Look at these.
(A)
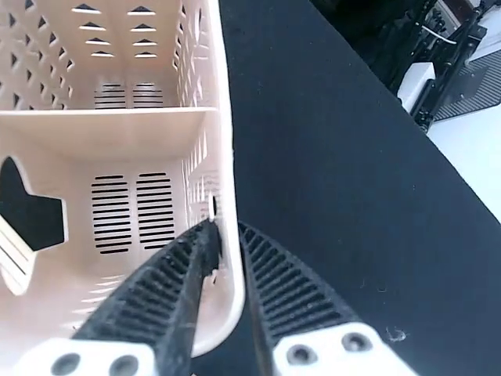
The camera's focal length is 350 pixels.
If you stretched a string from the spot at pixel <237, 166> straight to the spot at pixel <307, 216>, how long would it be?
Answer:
73 millimetres.
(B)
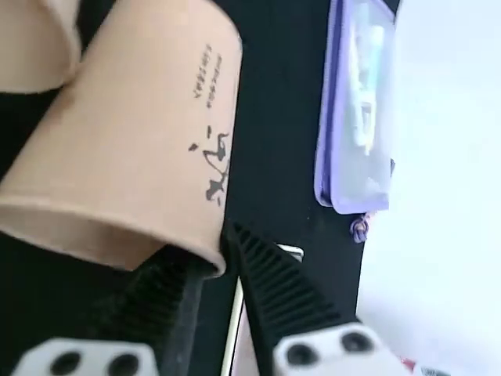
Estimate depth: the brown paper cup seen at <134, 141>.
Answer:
97 millimetres.
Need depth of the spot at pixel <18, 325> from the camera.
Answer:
126 millimetres.
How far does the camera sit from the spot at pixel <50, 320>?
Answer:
135 millimetres.
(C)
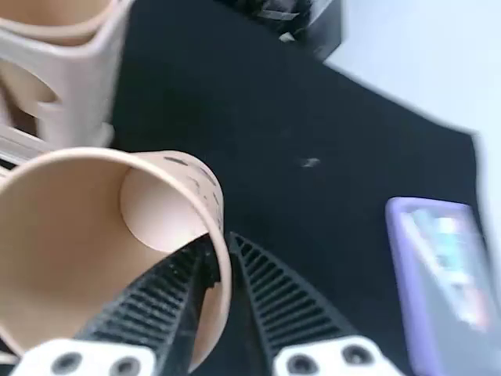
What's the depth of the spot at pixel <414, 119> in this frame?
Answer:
495 millimetres.
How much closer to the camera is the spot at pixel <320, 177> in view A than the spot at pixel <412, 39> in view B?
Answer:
133 millimetres.
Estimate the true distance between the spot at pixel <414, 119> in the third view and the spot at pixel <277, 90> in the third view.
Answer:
214 millimetres.
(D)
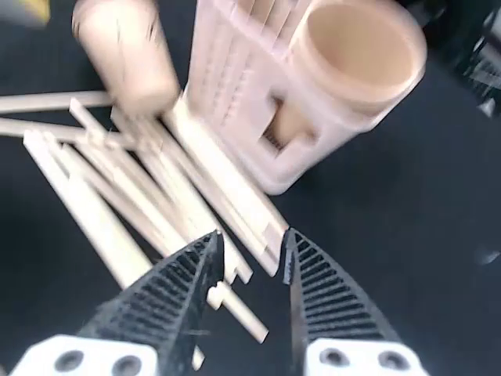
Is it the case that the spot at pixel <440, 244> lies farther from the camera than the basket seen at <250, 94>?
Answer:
Yes.
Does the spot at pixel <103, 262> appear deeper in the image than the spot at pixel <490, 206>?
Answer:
No.
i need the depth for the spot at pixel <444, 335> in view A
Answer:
339 millimetres.
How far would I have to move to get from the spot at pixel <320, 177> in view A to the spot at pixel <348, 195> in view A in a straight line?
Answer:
32 millimetres.
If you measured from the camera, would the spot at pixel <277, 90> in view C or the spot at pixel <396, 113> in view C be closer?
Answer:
The spot at pixel <277, 90> in view C.
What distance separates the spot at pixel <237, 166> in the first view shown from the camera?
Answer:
279 millimetres.
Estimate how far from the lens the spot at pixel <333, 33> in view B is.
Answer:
297 millimetres.
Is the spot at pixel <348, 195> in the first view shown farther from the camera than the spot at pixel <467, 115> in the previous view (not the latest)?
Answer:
No.
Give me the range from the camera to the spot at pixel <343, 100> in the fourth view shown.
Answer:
214 millimetres.
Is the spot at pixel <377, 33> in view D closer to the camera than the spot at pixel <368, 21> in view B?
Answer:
Yes.
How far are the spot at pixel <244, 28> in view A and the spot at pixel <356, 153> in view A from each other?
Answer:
144 millimetres.
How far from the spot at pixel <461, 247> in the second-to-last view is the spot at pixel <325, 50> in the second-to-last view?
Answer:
976 millimetres.
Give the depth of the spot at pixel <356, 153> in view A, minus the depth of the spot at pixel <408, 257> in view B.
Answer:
-81 millimetres.
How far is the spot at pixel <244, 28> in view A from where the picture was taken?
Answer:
291 millimetres.
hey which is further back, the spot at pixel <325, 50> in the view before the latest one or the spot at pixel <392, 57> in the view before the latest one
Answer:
The spot at pixel <325, 50> in the view before the latest one.
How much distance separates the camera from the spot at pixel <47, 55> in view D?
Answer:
321 millimetres.
